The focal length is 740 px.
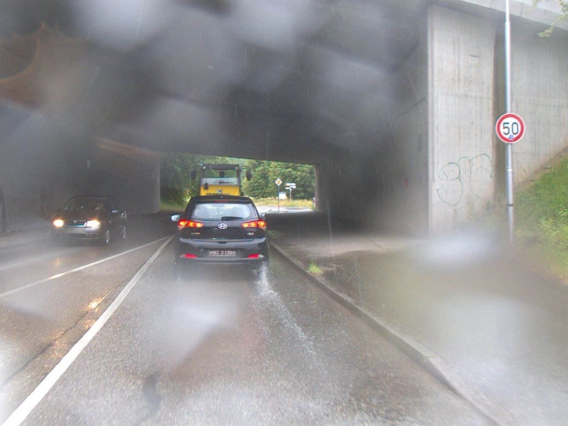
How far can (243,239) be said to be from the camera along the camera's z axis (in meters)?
12.7

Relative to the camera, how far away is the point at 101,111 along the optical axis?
1613 inches

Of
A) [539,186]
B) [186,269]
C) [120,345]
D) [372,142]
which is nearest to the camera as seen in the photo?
[120,345]

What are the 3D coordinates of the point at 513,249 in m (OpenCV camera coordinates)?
(4.61, 0.69, 15.27)

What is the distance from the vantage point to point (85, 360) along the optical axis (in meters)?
6.76

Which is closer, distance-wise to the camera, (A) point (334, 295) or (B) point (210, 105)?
(A) point (334, 295)

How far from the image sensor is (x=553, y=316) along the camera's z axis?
341 inches

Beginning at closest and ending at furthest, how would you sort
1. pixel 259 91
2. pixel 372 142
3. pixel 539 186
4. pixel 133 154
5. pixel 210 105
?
pixel 539 186
pixel 372 142
pixel 259 91
pixel 210 105
pixel 133 154

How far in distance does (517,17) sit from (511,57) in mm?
1207

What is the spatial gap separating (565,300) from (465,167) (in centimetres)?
1299

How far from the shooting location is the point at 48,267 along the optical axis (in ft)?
49.1

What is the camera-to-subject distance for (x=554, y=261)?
1317 cm

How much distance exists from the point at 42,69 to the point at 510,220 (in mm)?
21114

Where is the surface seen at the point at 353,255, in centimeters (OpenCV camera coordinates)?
(156, 90, 1680)

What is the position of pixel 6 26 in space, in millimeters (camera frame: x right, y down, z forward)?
(-9365, -5992, 24469)

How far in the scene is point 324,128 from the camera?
49.5 meters

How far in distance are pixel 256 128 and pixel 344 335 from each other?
42622mm

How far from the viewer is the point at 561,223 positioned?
19540mm

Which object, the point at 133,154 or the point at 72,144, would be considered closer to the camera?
the point at 72,144

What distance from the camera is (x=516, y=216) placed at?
66.6 feet

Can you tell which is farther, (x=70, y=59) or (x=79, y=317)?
(x=70, y=59)

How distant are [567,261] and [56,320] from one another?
858 cm

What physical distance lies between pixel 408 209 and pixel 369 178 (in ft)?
31.9
